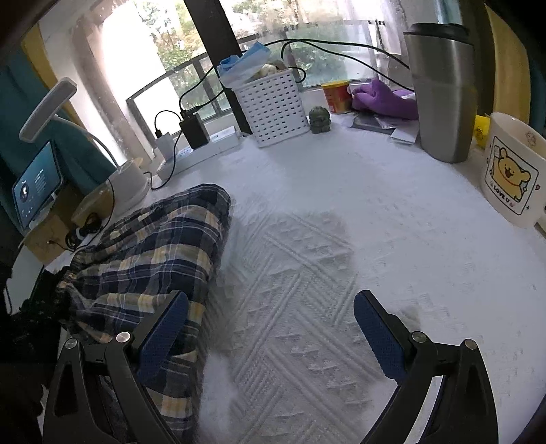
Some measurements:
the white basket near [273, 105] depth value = 282 millimeters
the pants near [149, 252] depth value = 165 millimeters
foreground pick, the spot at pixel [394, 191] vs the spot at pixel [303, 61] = the spot at pixel [394, 191]
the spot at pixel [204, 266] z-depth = 153 millimeters
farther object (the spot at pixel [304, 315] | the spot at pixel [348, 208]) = the spot at pixel [348, 208]
